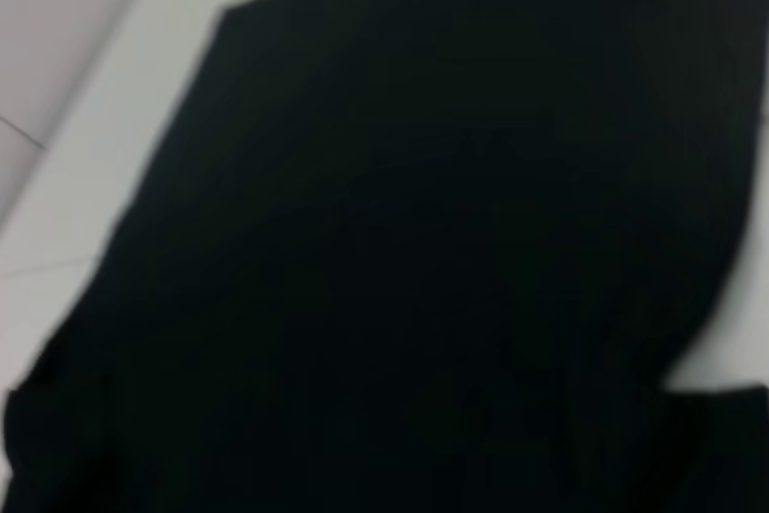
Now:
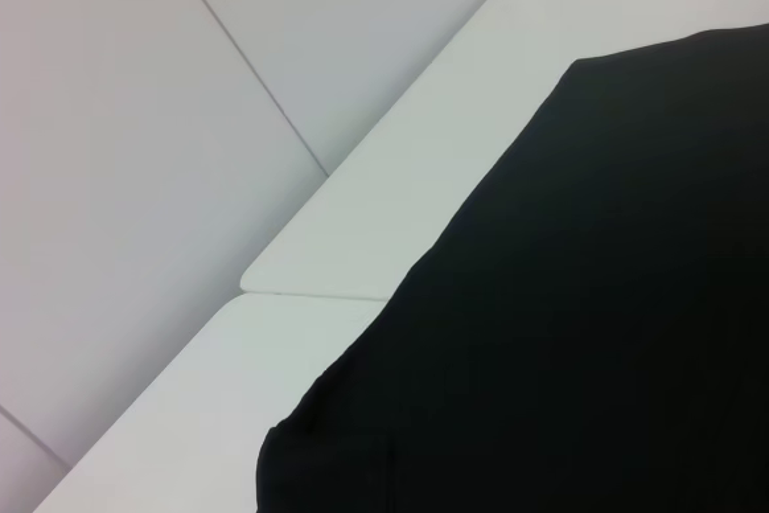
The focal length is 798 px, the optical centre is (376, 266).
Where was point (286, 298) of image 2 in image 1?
[20, 275]
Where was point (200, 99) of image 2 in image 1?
out of view
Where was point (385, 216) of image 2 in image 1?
[90, 180]
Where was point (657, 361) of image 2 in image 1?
[273, 258]
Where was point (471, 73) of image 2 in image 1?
[147, 27]
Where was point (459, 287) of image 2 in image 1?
[147, 232]
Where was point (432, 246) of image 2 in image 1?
[127, 202]
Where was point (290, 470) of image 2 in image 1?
[35, 419]
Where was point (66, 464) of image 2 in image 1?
out of view
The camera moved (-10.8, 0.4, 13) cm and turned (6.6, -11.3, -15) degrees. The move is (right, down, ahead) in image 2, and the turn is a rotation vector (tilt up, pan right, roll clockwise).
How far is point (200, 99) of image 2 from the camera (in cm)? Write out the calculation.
Match in image 1: out of view, so can't triangulate
Depth ≈ 77.5 cm
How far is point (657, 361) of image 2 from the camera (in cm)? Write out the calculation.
Match in image 1: (273, 258)
Lens distortion: small
Without the rotation = (273, 258) rotated by (-6.6, 11.3, 15) degrees = (423, 343)
Shift in x = 423 - 657 = -234 px
Pixels from centre = 423 - 376 = 47 px
Depth = (focal length × move right - pixels from centre × move ahead) / shift = (798 × (-10.8) - 47 × 13) / (-234) = (-8618.4 - 611) / (-234) = -9229.4 / (-234) = 39.4 cm
